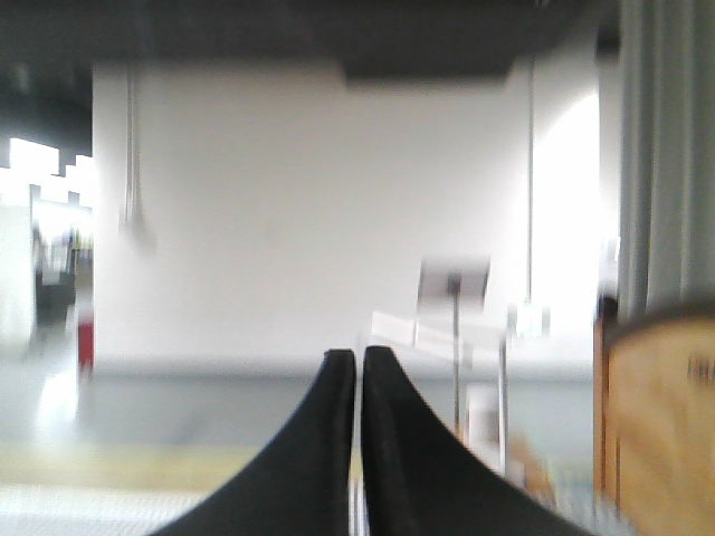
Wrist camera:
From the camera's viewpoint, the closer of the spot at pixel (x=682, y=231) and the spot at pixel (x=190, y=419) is the spot at pixel (x=682, y=231).
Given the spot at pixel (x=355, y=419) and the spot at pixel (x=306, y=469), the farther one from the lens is the spot at pixel (x=355, y=419).
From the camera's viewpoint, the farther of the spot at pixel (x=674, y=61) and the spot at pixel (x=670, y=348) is the spot at pixel (x=674, y=61).
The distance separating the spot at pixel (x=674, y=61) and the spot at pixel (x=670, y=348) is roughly 76 cm.
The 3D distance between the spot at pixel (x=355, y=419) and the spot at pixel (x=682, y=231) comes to 145 cm.
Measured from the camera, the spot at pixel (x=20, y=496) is 160 cm away.
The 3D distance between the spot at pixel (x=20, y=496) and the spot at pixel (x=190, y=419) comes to 239 cm.
